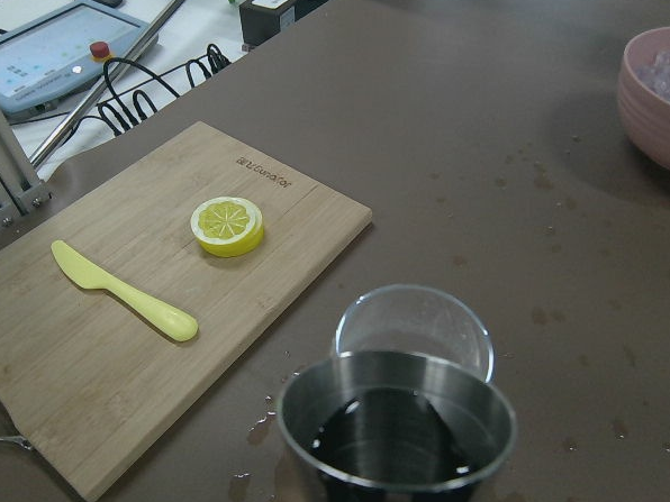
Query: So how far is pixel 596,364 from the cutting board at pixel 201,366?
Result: about 30.9 centimetres
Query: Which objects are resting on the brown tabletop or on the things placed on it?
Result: Wooden board, yellow knife, lemon piece, clear glass, metal cup, pink bowl
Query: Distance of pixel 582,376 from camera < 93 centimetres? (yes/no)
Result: yes
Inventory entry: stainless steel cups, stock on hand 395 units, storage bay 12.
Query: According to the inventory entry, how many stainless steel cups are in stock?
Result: 395 units
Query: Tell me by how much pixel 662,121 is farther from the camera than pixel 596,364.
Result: about 8.1 centimetres
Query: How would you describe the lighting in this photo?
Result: The lighting is soft and rather dim, with muted colours and faint shadows.
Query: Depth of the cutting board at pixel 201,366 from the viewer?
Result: about 39.4 centimetres
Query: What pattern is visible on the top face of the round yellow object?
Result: It has a citrus-slice pattern, with yellow segments radiating from the centre inside a pale ring.
